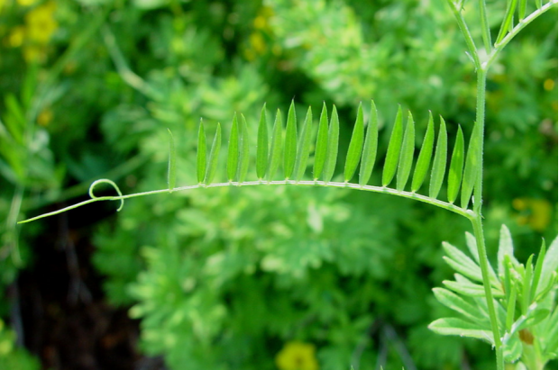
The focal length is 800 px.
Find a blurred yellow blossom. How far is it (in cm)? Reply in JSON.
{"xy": [533, 212], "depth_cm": 47.4}
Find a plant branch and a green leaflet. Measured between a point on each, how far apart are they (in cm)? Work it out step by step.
Plant branch: at (249, 184), depth ~ 20.3 cm
Green leaflet: at (471, 167), depth ~ 20.9 cm
Difference across the image ~ 5.8 cm
Depth difference = 20.9 - 20.3 = 0.6 cm
Distance = sqrt(difference across the image**2 + depth difference**2) = sqrt(5.8**2 + 0.6**2) = 5.8 cm
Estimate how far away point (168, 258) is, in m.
0.49
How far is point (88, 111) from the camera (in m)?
0.64
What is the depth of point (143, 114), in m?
0.56
